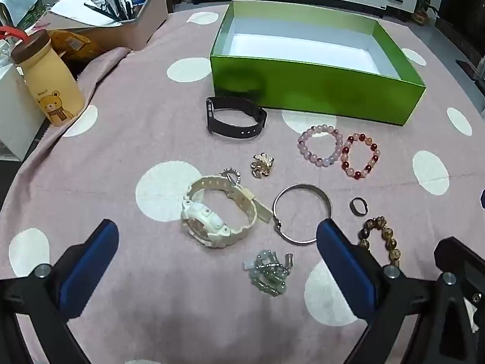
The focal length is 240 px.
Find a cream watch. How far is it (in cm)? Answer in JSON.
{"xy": [202, 222], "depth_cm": 17.8}
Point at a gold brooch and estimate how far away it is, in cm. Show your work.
Position in the image: (263, 162)
Opposite edges: (256, 178), (265, 153)
Apparent size = √((265 − 256)² + (178 − 153)²) = 27 px
Physical size ≈ 2.6 cm
Depth = focal length × physical size ÷ apparent size = 240 × 2.6 ÷ 27 = 23.1 cm
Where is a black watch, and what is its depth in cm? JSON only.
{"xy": [215, 102], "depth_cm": 28.8}
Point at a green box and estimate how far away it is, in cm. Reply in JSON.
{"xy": [297, 76], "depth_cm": 24.7}
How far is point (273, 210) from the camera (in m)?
0.215
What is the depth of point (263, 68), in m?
0.248
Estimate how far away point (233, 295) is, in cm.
17.5
